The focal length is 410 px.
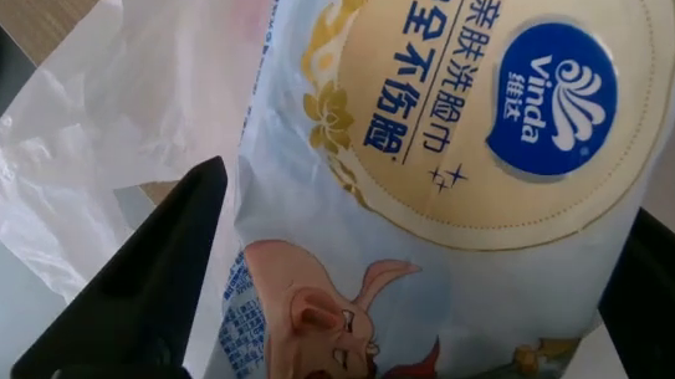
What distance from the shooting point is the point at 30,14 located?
22.3 centimetres

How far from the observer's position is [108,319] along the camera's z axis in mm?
70

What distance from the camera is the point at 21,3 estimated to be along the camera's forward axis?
0.737 feet

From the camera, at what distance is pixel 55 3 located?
218mm
